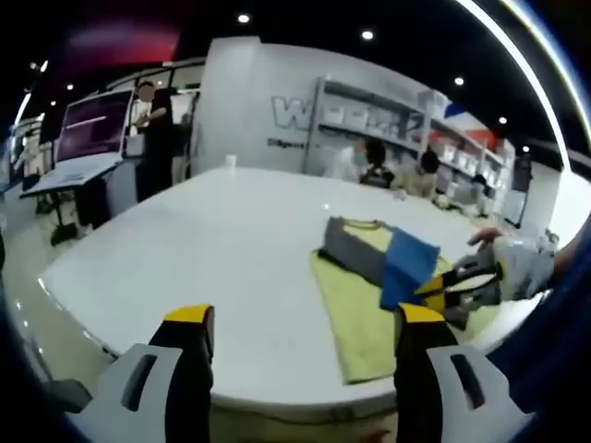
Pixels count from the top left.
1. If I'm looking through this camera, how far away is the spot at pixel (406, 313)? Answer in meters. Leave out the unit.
0.089
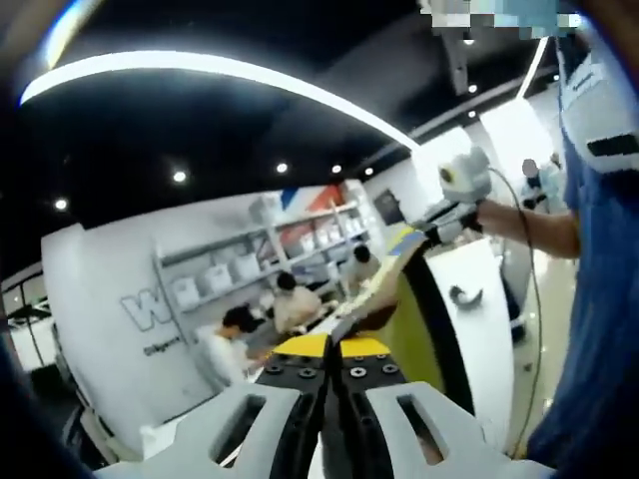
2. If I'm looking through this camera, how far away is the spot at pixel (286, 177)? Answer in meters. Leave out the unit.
3.928
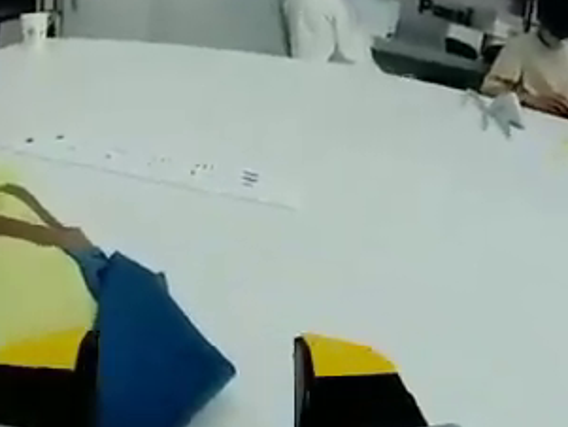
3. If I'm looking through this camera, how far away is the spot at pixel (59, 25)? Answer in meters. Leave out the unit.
2.114
